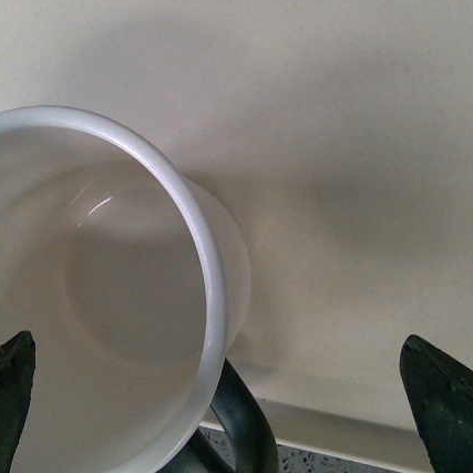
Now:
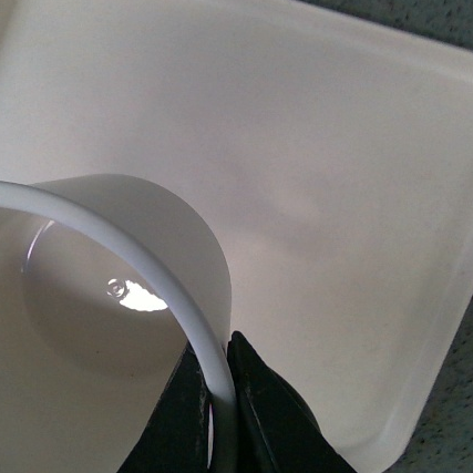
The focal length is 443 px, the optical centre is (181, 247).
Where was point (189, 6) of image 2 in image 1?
out of view
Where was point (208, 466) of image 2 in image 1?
moved
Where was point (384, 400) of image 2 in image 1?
out of view
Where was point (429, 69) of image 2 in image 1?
out of view
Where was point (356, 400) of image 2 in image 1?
[461, 350]
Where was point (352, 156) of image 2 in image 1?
[356, 30]
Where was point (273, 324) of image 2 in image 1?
[315, 278]
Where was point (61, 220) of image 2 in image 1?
moved
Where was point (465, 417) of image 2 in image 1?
out of view
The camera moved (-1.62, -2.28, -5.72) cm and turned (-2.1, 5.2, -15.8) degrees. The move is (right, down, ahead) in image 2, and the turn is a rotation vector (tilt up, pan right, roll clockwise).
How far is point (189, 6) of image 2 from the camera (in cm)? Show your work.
In image 1: out of view, so can't triangulate
Depth by eye ≈ 24.9 cm
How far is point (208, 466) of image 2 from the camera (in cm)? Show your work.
In image 1: it moved, so can't triangulate
Depth by eye ≈ 7.7 cm
